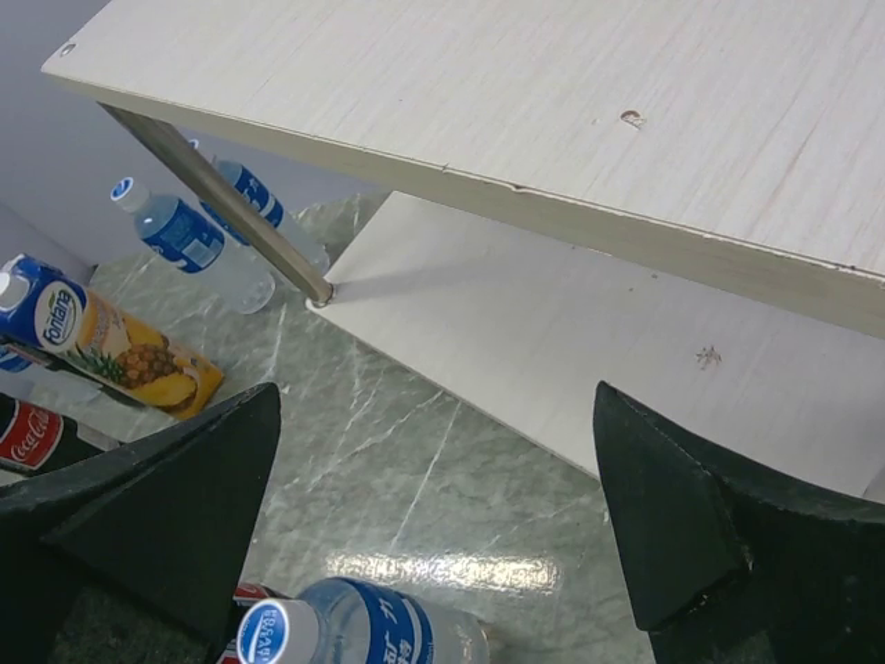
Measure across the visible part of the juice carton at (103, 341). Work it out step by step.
True size ≈ 6.9 cm
Endpoints: (88, 374), (118, 311)
Size in the image = √((118 - 88)² + (374 - 311)²) = 70 px
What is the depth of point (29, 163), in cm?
76.7
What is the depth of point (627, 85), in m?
0.115
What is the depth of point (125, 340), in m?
0.548
